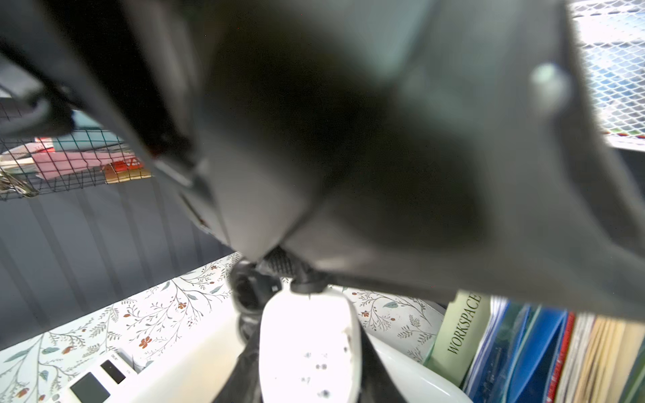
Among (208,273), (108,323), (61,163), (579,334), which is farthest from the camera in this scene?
(208,273)

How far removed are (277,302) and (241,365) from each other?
1.9 centimetres

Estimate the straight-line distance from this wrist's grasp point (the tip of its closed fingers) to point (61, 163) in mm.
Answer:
347

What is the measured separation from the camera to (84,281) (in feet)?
1.46

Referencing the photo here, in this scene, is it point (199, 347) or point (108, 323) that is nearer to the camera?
point (199, 347)

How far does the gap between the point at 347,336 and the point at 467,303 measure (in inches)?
11.58

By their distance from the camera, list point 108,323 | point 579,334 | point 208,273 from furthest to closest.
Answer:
1. point 208,273
2. point 108,323
3. point 579,334

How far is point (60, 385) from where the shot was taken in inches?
12.80

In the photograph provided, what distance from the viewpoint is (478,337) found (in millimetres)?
279

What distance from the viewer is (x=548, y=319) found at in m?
0.21

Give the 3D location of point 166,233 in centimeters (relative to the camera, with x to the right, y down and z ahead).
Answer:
(-34.5, 7.9, 53.4)

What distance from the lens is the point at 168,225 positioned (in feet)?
1.75

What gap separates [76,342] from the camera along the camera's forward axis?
380 mm

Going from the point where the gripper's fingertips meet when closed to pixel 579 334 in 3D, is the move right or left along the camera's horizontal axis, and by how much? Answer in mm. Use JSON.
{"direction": "right", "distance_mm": 231}

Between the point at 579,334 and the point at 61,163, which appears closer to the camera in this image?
the point at 579,334

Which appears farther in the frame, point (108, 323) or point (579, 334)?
point (108, 323)

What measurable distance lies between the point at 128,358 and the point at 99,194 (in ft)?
0.91

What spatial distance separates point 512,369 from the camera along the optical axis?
0.804 feet

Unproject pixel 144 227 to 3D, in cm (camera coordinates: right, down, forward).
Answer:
(-37.1, 6.3, 50.0)

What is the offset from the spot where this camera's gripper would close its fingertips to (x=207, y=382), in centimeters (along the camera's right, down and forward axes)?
(-14.3, 18.2, 20.9)

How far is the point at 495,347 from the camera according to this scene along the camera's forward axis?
0.26 m

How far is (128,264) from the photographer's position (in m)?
0.49

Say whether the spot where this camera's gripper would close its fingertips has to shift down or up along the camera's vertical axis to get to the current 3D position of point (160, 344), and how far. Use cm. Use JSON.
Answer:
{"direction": "down", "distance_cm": 18.4}

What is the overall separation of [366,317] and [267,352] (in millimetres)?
443

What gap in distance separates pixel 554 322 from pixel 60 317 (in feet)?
2.45

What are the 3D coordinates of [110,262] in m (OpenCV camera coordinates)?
(-0.421, 0.125, 0.469)

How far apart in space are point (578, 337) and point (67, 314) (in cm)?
75.1
